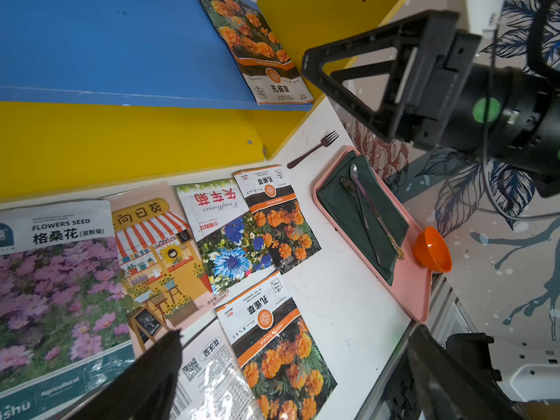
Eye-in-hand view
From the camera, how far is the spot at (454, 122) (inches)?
Maybe 6.0 inches.
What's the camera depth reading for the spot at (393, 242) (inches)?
Roughly 22.5 inches.
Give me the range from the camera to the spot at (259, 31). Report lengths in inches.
13.8 inches.
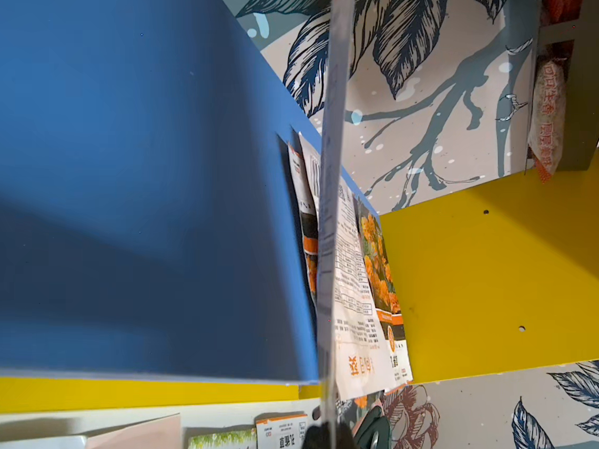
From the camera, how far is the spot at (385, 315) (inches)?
Maybe 13.8 inches.
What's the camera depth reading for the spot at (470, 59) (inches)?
Roughly 18.2 inches.
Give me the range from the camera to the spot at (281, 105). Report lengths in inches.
9.8 inches.
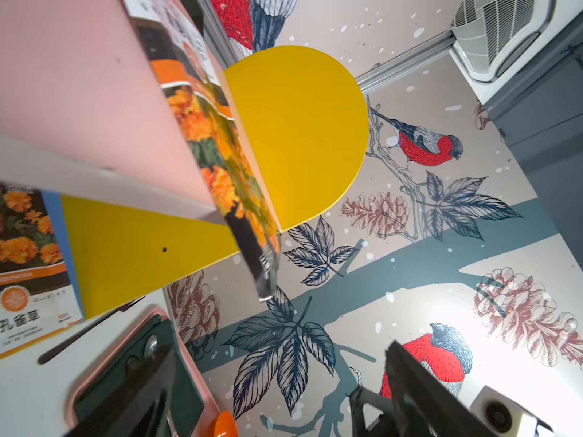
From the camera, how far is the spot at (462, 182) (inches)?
Maybe 24.6 inches.
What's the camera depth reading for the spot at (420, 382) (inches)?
Roughly 3.0 inches.
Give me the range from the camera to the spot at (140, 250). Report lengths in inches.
11.4 inches.
